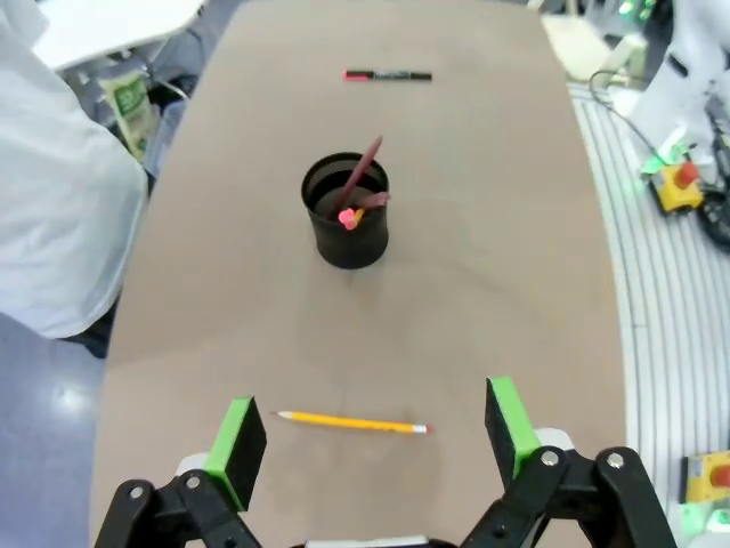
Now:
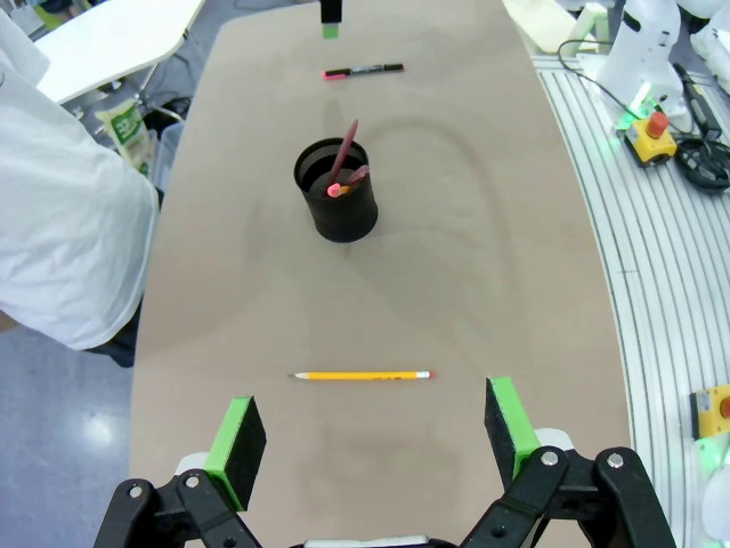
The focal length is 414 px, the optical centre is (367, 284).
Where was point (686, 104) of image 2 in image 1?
[712, 154]
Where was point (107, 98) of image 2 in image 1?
[115, 66]
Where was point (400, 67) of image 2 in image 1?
[429, 78]
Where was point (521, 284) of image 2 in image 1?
[536, 339]
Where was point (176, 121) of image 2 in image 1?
[181, 99]
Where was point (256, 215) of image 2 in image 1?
[252, 223]
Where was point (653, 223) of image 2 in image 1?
[668, 276]
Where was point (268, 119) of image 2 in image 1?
[277, 115]
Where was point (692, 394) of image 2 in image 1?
[685, 458]
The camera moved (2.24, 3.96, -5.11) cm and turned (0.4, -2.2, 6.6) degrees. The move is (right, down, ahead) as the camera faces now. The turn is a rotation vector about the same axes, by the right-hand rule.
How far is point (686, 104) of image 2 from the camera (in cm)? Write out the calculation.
In image 1: (712, 154)
Lens distortion: too large to triangulate
Estimated depth ≈ 67.7 cm
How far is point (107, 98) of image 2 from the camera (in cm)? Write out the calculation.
In image 1: (115, 66)
Lens distortion: too large to triangulate
Estimated depth ≈ 217.0 cm
